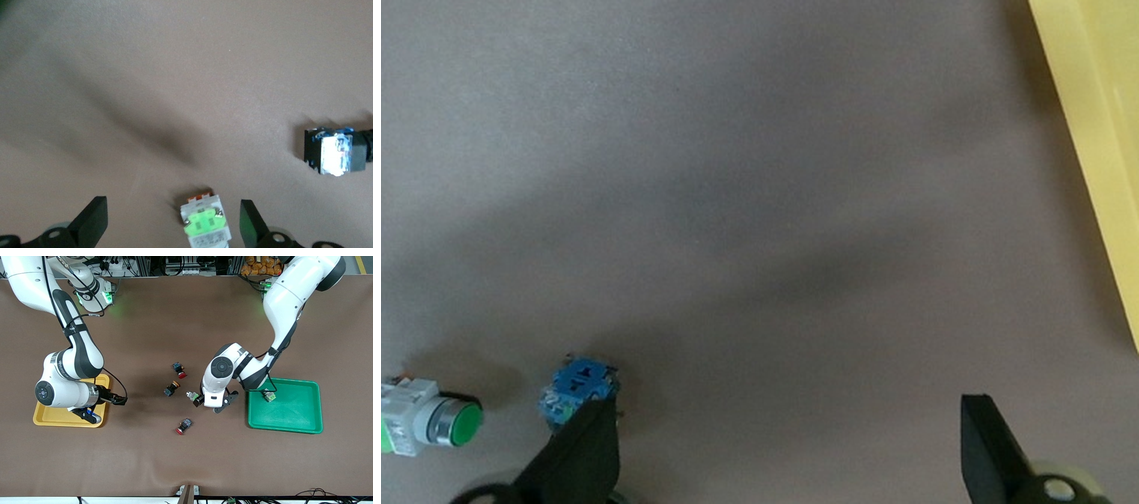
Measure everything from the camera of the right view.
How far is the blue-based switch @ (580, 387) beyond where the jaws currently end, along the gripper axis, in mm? 157 millimeters forward.
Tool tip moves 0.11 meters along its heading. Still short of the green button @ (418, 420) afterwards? yes
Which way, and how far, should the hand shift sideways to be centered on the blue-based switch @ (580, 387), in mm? Should be 127 millimeters to the left.
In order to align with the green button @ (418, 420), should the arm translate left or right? Going by the photo, left.
